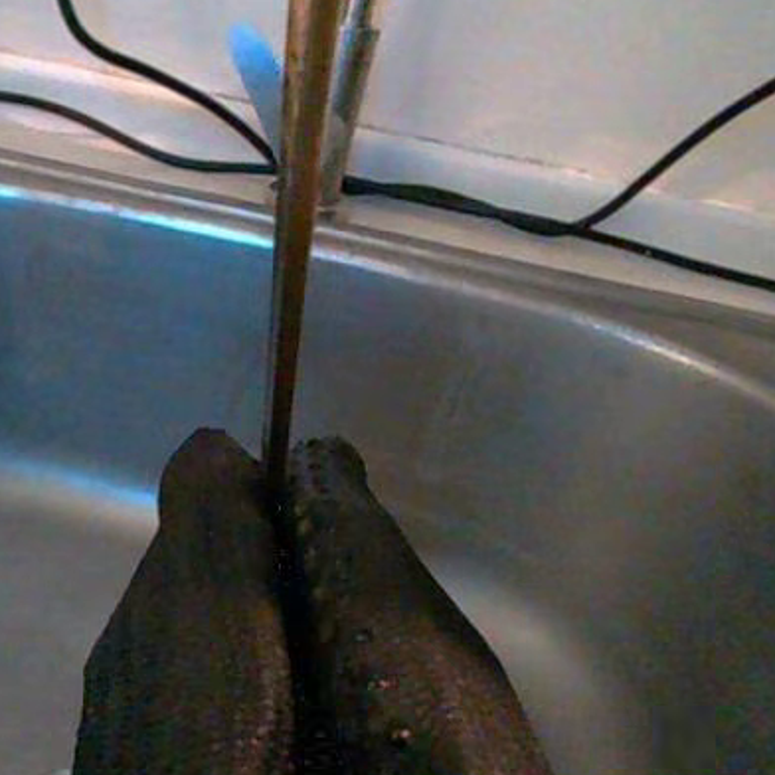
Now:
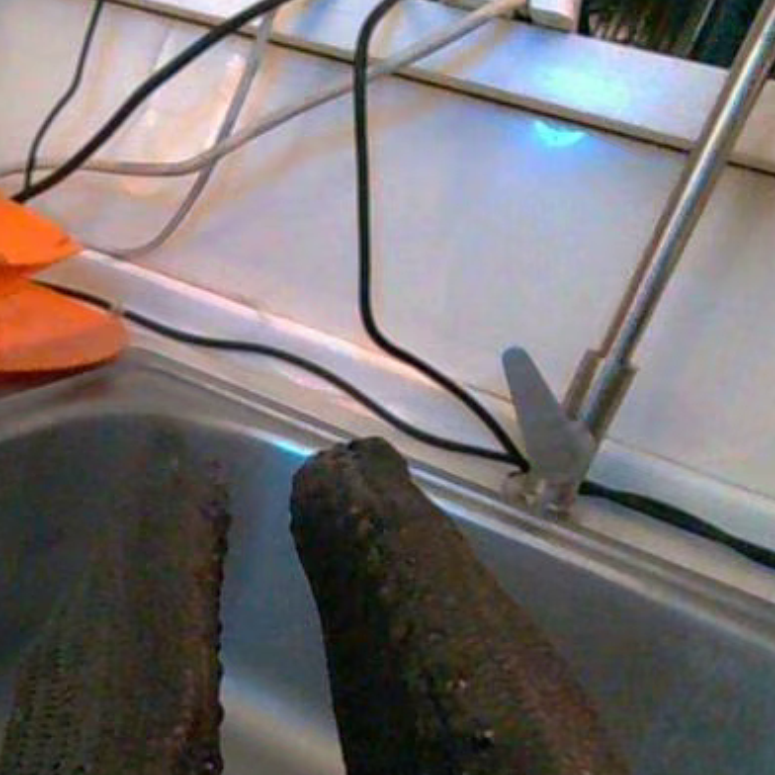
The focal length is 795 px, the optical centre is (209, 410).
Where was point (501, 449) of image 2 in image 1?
[262, 161]
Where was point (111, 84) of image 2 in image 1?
out of view
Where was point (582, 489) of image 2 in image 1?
[347, 186]
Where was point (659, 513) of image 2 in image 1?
[430, 198]
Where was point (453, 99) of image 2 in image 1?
out of view
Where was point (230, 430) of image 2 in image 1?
out of view
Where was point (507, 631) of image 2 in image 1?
on the gripper
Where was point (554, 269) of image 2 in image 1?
out of view
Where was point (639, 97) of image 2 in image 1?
out of view
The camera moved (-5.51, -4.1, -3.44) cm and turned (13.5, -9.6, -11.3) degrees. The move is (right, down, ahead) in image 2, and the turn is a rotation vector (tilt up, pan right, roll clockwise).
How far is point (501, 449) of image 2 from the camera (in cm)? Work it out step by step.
In image 1: (262, 161)
Lens distortion: small
With the camera's turn undone = (262, 161) rotated by (-13.5, 9.6, 11.3) degrees = (423, 379)
Shift in x = 423 - 501 = -78 px
Pixels from centre = 423 - 209 = 214 px
Depth = (focal length × move right - pixels from centre × move ahead) / shift = (795 × (-5.51) - 214 × (-3.44)) / (-78) = (-4380.45 - (-736.16)) / (-78) = -3644.29 / (-78) = 46.7 cm
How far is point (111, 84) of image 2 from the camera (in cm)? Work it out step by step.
In image 1: out of view, so can't triangulate
Depth by eye ≈ 53.9 cm
